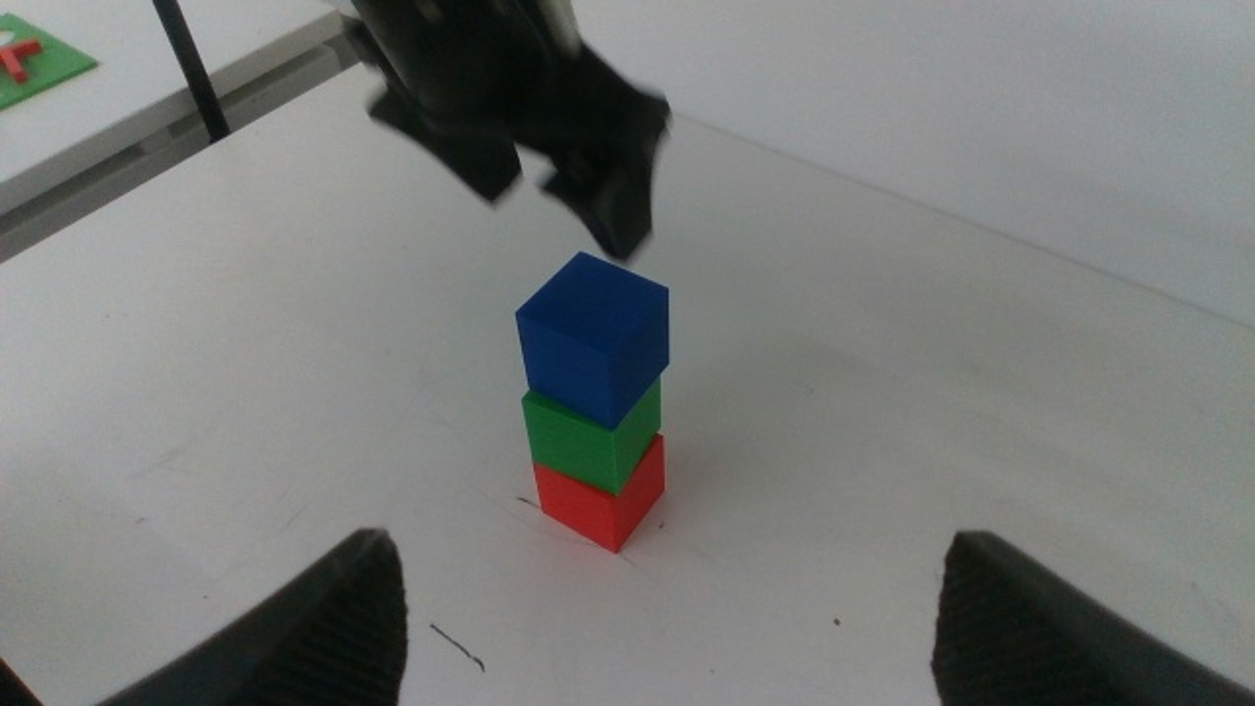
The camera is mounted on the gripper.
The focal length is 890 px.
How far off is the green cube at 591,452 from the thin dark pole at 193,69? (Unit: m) 0.555 m
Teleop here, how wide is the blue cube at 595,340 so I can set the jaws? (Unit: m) 0.072 m
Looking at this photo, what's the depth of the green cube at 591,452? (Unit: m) 0.425 m
